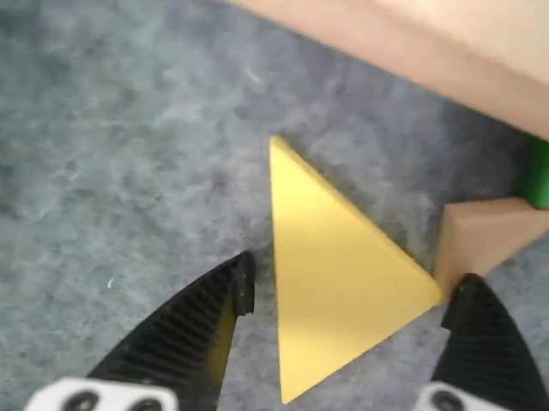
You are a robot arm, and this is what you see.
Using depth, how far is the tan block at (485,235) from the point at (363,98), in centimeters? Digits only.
5.3
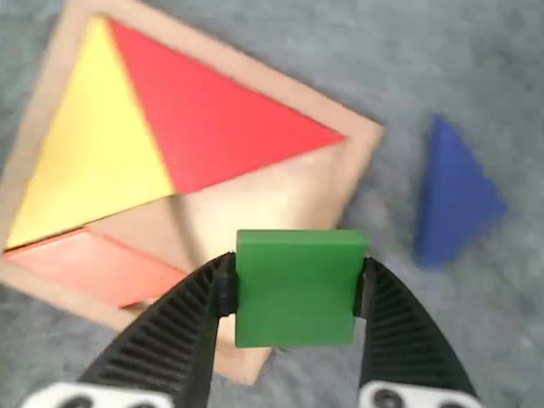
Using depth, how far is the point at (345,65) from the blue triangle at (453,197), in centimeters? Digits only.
6.8
